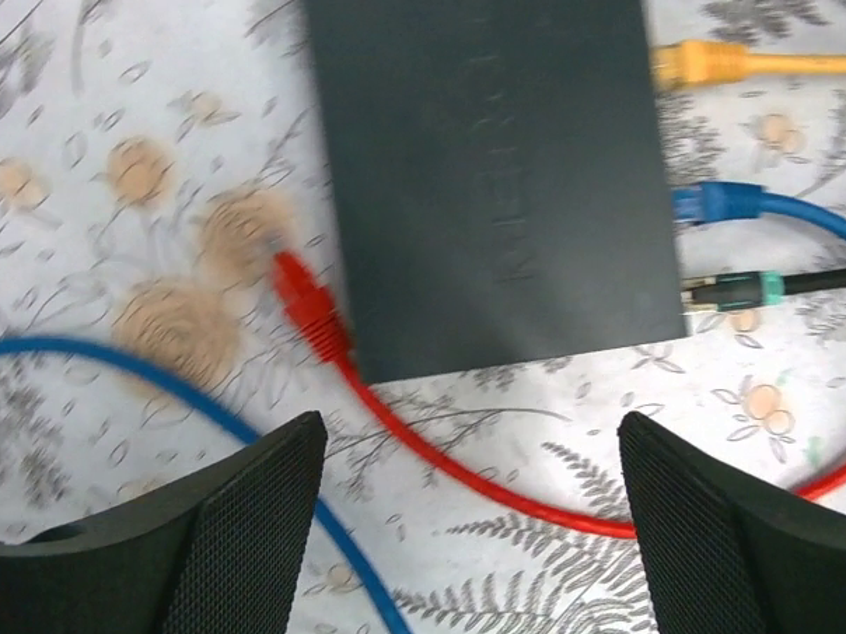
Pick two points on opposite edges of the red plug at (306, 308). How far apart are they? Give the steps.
Physical size ≈ 1.5 cm
Opposite edges: (291, 321), (330, 291)
Size in pixels = √((330 − 291)² + (321 − 291)²) = 49 px
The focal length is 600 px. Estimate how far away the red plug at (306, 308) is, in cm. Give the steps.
Depth = focal length × physical size ÷ size in pixels = 600 × 1.5 ÷ 49 = 18.4 cm
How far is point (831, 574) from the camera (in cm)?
6.0
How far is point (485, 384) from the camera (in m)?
0.202
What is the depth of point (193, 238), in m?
0.192
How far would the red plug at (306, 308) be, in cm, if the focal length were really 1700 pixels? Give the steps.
Depth = focal length × physical size ÷ size in pixels = 1700 × 1.5 ÷ 49 = 52.0 cm
